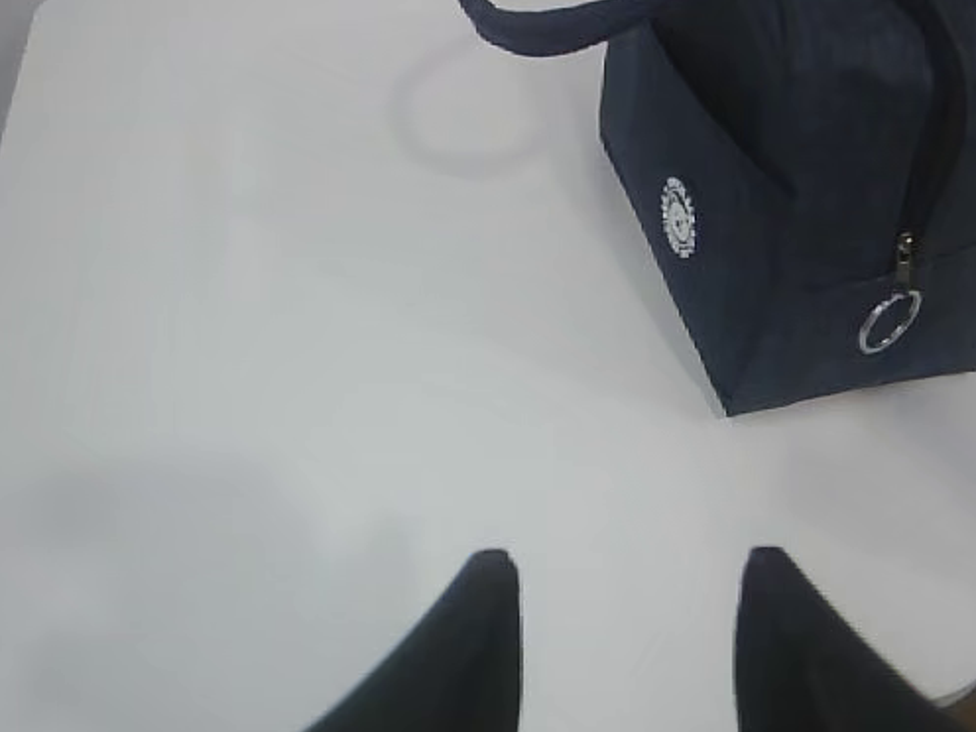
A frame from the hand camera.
[request] how far do my fingers have to go to hit the lunch bag located at (827, 142), each way
[reply] 6.5 centimetres to the right, 3.1 centimetres up, 21.4 centimetres forward
